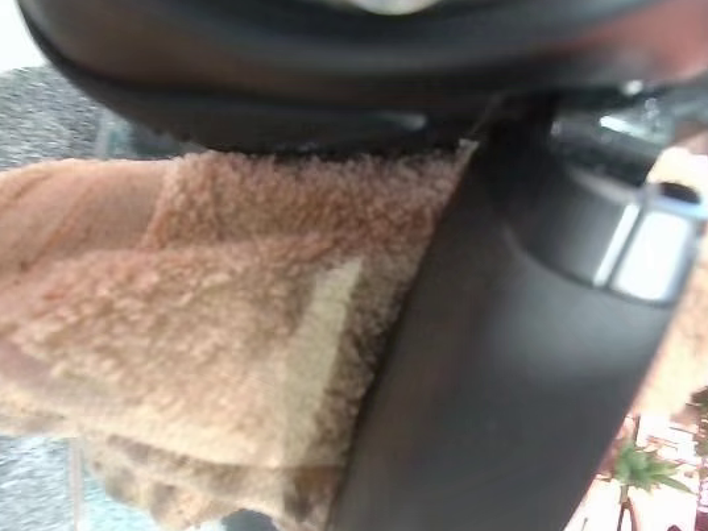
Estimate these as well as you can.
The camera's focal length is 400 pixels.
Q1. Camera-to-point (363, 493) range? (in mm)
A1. Point (363, 493) is at a depth of 76 mm.

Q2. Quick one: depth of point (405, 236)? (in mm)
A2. The distance between the lens and point (405, 236) is 73 mm.

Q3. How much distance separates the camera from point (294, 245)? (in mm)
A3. From where the picture was taken, point (294, 245) is about 75 mm away.

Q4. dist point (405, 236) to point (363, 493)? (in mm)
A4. Taking depth into account, point (405, 236) and point (363, 493) are 50 mm apart.

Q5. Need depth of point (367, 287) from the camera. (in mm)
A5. In this image, the depth of point (367, 287) is roughly 75 mm.

